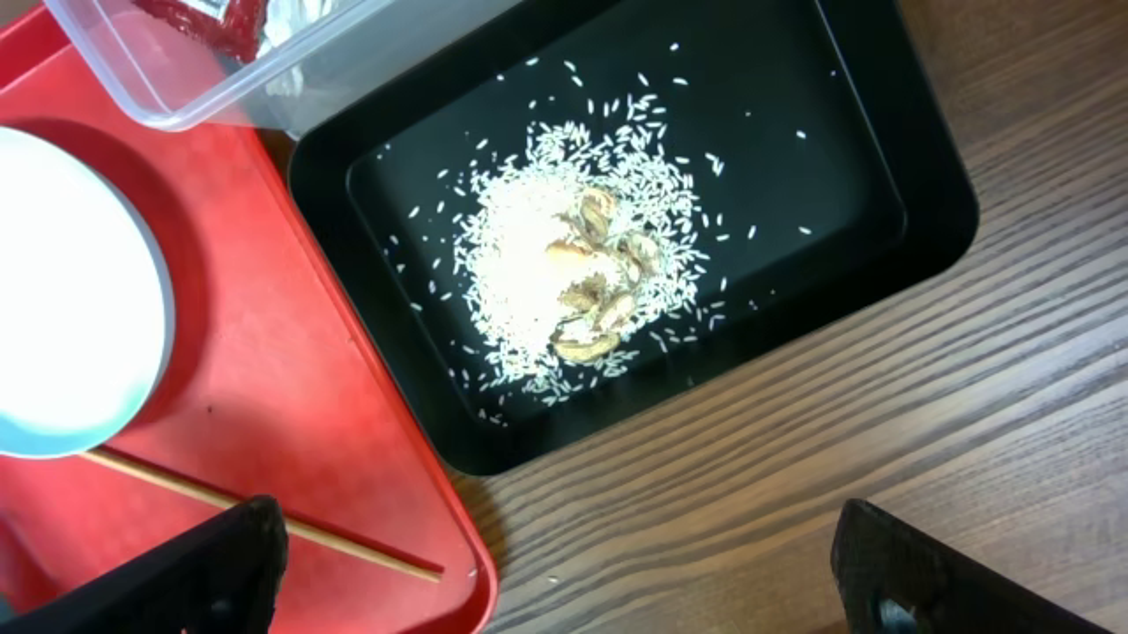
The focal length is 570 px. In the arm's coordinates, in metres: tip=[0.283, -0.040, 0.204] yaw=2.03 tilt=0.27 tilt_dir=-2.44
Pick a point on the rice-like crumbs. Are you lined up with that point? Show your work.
Rice-like crumbs: at (564, 265)
Going straight down, the gripper lands at: (586, 316)
Gap right in the picture ≈ -0.012 m
Gap up in the picture ≈ 0.026 m
Picture right, in the arm's axes = (cos(yaw), sin(yaw)) = (cos(2.03), sin(2.03)) = (-0.443, 0.896)
Picture up, in the arm's axes = (-sin(yaw), cos(yaw)) = (-0.896, -0.443)
Move = gap right * picture right + gap up * picture up = -0.012 * (-0.443, 0.896) + 0.026 * (-0.896, -0.443) = (-0.018, -0.022) m
Goal = tip + move = (0.283, -0.040) + (-0.018, -0.022) = (0.265, -0.062) m
Length of the move = sqrt((-0.018)^2 + (-0.022)^2) = 0.028 m
Lined up (within 0.02 m)? 0.028 >= 0.02, so no
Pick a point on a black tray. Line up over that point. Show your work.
Black tray: at (846, 159)
Going straight down, the gripper lands at: (586, 316)
Gap right in the picture ≈ 0.124 m
Gap up in the picture ≈ 0.079 m
Picture right, in the arm's axes = (cos(yaw), sin(yaw)) = (cos(2.03), sin(2.03)) = (-0.443, 0.896)
Picture up, in the arm's axes = (-sin(yaw), cos(yaw)) = (-0.896, -0.443)
Move = gap right * picture right + gap up * picture up = 0.124 * (-0.443, 0.896) + 0.079 * (-0.896, -0.443) = (-0.126, 0.076) m
Goal = tip + move = (0.283, -0.040) + (-0.126, 0.076) = (0.157, 0.036) m
Length of the move = sqrt((-0.126)^2 + 0.076^2) = 0.147 m
Lined up before the move (within 0.02 m)? 0.147 >= 0.02, so no
